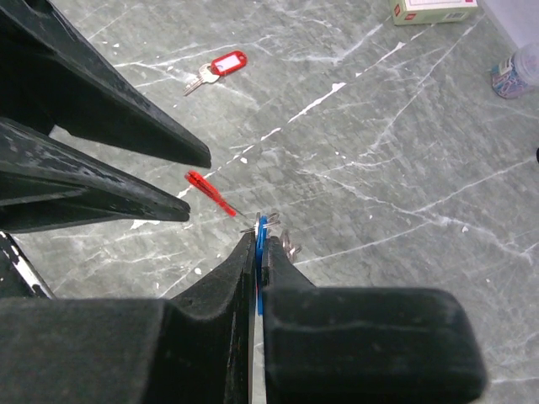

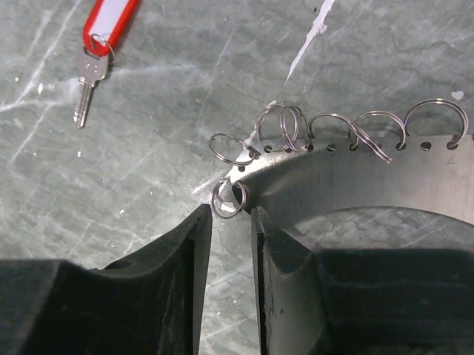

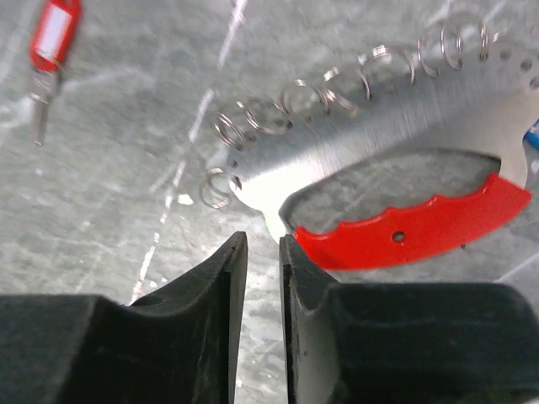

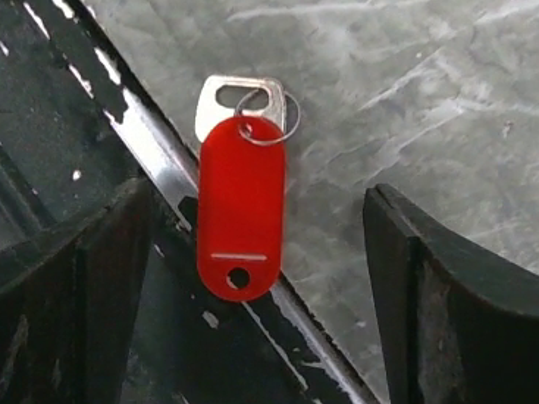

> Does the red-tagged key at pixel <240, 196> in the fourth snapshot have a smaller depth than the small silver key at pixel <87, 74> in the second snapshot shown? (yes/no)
Yes
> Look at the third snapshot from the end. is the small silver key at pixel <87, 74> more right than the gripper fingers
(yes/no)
No
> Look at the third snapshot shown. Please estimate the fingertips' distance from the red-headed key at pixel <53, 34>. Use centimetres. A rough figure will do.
Roughly 18 cm
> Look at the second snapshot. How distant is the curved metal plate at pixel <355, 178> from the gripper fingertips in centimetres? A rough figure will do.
Roughly 6 cm
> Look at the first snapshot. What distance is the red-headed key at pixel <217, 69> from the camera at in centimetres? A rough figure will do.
Roughly 41 cm
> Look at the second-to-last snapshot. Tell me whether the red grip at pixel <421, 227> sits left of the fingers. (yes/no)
No
